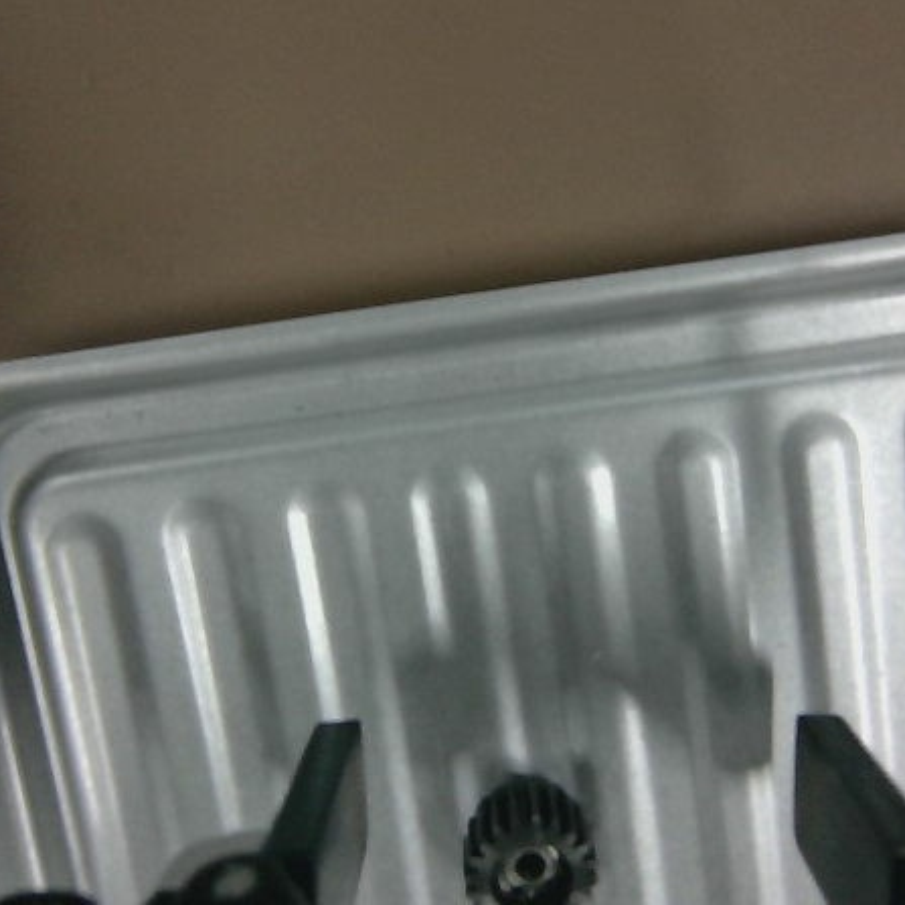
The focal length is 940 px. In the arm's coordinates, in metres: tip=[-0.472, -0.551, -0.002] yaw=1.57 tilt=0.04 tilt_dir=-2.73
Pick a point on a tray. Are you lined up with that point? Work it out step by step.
Tray: at (505, 397)
Going straight down, the gripper lands at: (577, 764)
Gap right in the image ≈ -0.011 m
Gap up in the image ≈ 0.063 m
Image right, in the arm's axes = (cos(yaw), sin(yaw)) = (cos(1.57), sin(1.57)) = (0.001, 1.000)
Image up, in the arm's axes = (-sin(yaw), cos(yaw)) = (-1.000, 0.001)
Move = gap right · image right + gap up · image up = -0.011 · (0.001, 1.000) + 0.063 · (-1.000, 0.001) = (-0.063, -0.011) m
New position = tip + move = (-0.472, -0.551) + (-0.063, -0.011) = (-0.535, -0.562) m
Length of the move = √((-0.063)² + (-0.011)²) = 0.064 m
Lined up (within 0.02 m)? 0.064 ≥ 0.02, so no
